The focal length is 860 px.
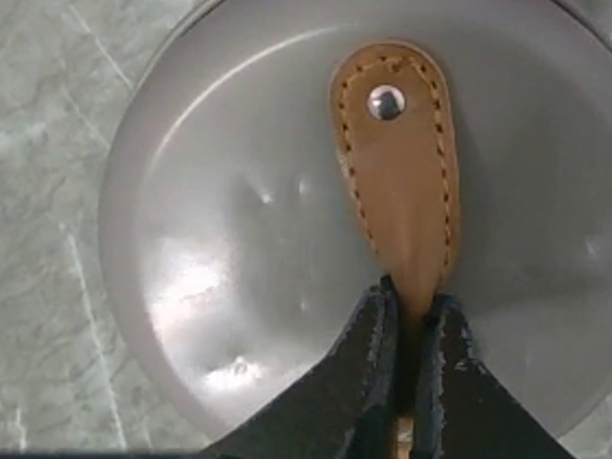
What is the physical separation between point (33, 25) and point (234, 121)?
0.690 ft

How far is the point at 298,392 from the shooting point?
0.099m

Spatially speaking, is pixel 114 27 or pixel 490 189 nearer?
pixel 490 189

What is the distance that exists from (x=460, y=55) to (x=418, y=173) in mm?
21

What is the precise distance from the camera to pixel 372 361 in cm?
10.8

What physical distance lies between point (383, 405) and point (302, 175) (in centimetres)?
6.2

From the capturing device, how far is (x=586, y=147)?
14.3 cm

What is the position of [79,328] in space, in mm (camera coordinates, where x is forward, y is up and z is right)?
(385, -42, -94)

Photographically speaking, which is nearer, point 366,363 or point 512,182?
point 366,363

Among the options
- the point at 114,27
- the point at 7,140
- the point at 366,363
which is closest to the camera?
the point at 366,363

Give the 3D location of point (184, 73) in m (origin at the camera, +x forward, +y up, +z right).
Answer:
(0.148, 0.026, -0.020)

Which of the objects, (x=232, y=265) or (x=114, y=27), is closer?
(x=232, y=265)

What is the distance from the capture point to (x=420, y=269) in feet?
0.464

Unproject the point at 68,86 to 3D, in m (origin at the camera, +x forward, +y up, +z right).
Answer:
(0.338, 0.054, -0.087)

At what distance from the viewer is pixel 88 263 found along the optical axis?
1.214ft

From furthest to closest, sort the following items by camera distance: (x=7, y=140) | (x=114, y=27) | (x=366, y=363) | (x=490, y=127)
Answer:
(x=7, y=140)
(x=114, y=27)
(x=490, y=127)
(x=366, y=363)

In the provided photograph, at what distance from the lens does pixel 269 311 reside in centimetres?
15.8

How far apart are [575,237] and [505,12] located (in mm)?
42

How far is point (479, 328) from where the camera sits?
0.154 meters

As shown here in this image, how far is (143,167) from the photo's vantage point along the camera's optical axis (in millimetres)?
153

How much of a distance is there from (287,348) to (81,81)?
20.9 cm

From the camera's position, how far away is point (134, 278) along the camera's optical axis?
16.0 cm
